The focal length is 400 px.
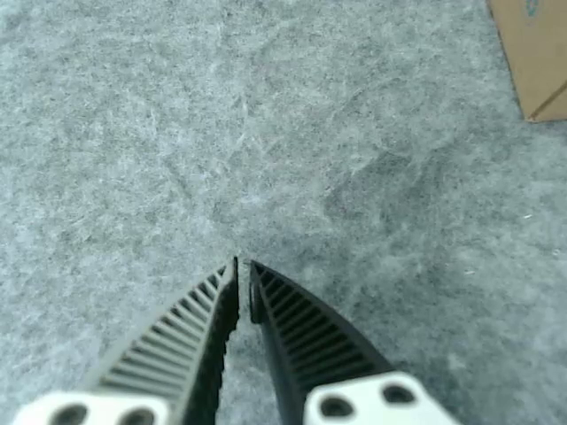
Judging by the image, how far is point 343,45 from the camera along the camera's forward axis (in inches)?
7.16

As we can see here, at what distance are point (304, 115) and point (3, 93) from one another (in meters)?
0.14

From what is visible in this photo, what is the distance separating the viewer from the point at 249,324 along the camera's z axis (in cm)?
14.6

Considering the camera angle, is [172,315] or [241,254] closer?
[172,315]

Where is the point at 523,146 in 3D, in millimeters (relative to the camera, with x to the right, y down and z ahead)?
(98, -28, 163)

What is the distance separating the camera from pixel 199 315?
0.10 metres

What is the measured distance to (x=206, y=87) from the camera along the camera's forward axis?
0.18m

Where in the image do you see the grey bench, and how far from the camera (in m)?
(178, 106), 0.175 m

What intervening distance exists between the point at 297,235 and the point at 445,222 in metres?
0.06

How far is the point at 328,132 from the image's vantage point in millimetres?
168

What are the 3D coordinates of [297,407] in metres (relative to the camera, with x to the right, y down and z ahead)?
(0.003, 0.036, 0.076)

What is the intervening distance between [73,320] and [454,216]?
0.15 m

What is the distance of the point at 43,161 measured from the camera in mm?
171

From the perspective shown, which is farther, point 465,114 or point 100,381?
point 465,114

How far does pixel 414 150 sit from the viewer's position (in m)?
0.16

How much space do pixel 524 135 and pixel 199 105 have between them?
136 mm

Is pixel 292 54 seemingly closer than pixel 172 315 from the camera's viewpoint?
No

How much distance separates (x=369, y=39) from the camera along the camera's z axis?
0.18m
